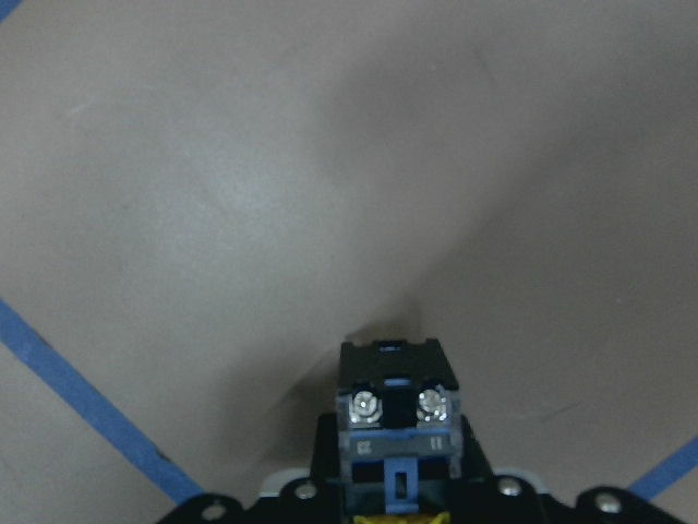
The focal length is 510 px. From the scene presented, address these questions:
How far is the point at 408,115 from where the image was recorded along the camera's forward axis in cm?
14.4

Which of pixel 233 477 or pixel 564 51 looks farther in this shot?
pixel 233 477

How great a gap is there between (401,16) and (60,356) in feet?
0.463

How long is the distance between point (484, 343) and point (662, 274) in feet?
0.195

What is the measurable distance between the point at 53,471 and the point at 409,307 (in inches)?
4.94

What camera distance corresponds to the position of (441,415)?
0.123 m

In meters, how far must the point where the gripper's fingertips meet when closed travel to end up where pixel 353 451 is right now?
0.042

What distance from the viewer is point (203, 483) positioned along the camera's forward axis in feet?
0.543

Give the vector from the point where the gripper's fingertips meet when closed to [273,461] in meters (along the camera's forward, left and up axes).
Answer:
(0.005, 0.038, -0.007)

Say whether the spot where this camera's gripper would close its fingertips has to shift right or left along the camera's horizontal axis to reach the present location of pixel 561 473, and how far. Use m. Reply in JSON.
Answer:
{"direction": "right", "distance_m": 0.058}

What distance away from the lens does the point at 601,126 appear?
0.483 feet

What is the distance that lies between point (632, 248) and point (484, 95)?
0.066 metres

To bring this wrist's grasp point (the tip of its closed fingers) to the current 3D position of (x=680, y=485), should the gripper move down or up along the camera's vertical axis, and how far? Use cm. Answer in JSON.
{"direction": "down", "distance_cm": 1.9}

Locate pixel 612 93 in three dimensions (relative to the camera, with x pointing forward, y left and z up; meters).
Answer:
(0.145, -0.075, 0.049)

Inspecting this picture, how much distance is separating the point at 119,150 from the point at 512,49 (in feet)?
0.372

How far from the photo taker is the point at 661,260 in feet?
0.515

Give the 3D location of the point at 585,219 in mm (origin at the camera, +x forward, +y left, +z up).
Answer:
(153, -70, 13)

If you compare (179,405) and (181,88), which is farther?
(179,405)

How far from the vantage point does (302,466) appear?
0.166 meters

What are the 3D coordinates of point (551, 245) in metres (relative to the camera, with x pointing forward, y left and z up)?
(0.154, -0.061, 0.006)

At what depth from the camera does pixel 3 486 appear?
0.162 meters

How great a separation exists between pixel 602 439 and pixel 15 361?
7.45 inches

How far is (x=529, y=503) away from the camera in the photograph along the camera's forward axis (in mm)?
107

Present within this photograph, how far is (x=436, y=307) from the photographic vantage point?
15.7 cm
